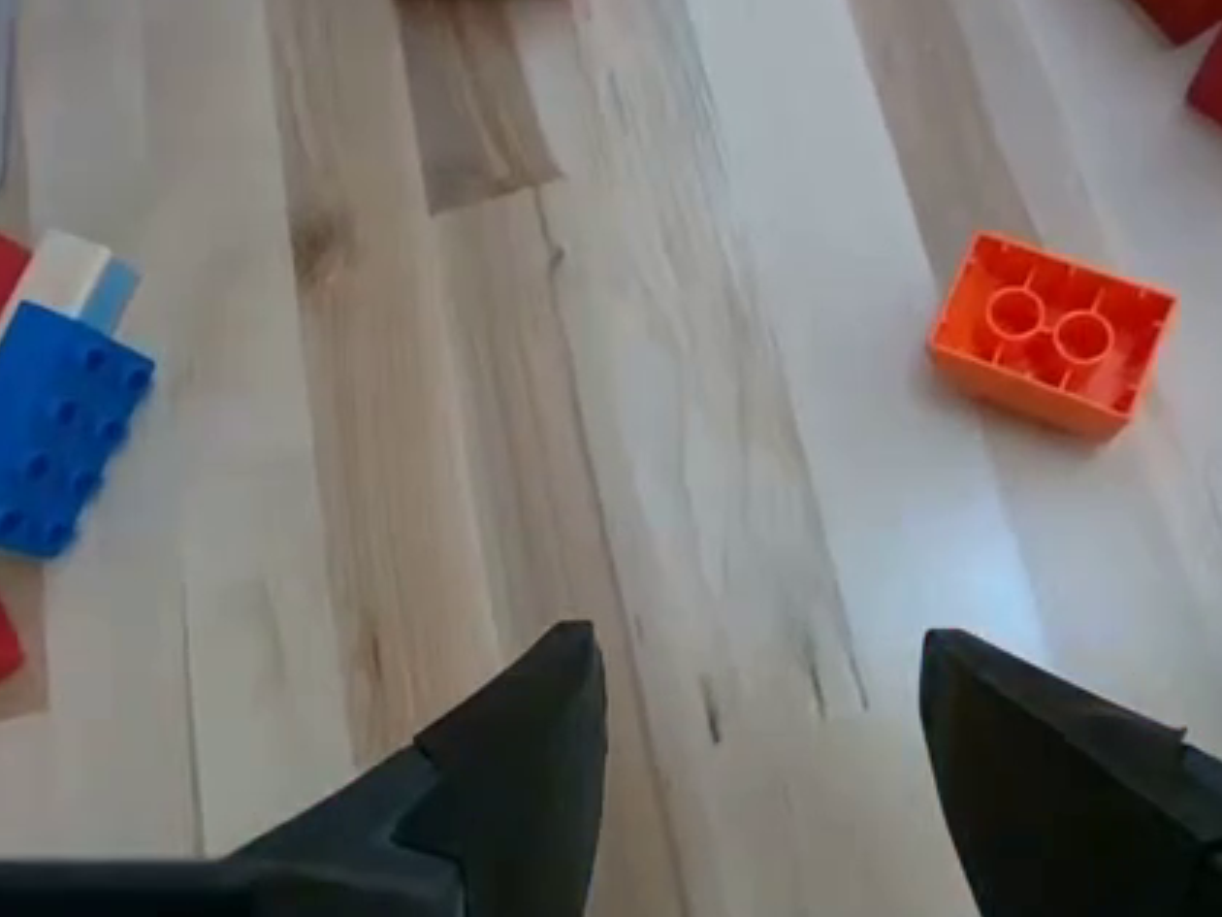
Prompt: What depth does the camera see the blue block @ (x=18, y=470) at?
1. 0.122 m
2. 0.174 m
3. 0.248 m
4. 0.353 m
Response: 3

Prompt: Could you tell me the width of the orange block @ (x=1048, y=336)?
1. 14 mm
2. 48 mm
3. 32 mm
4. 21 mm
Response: 2

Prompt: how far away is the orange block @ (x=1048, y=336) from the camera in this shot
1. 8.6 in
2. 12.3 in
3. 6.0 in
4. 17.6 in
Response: 1

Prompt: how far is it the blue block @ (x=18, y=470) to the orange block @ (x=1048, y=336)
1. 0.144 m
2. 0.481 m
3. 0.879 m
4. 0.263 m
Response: 4

